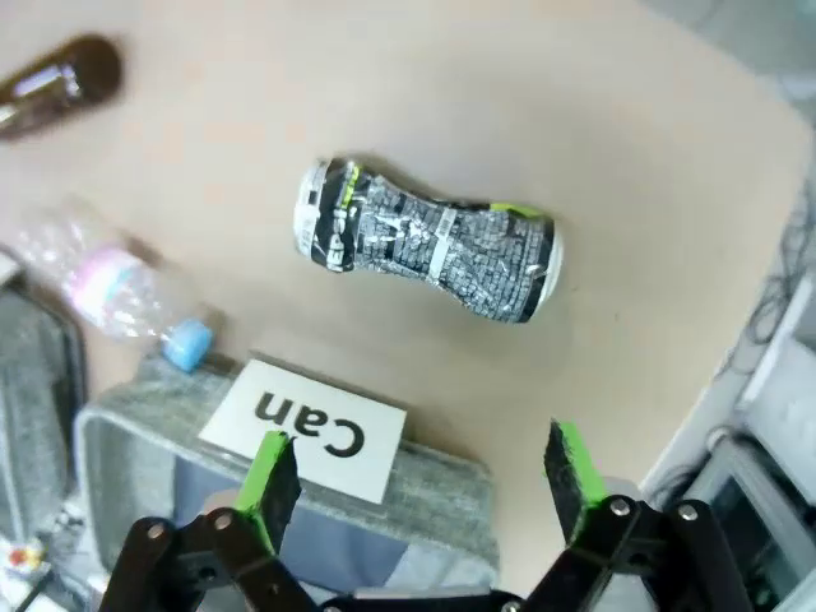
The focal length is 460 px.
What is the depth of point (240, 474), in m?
0.230
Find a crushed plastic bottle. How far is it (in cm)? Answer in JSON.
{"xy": [116, 287], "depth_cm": 24.7}
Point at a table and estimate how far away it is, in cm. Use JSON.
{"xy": [536, 103], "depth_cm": 23.5}
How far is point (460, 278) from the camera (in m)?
0.231
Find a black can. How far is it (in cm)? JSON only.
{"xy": [429, 259], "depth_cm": 23.0}
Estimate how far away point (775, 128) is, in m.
0.217
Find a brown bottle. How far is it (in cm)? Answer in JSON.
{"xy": [58, 80], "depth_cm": 20.4}
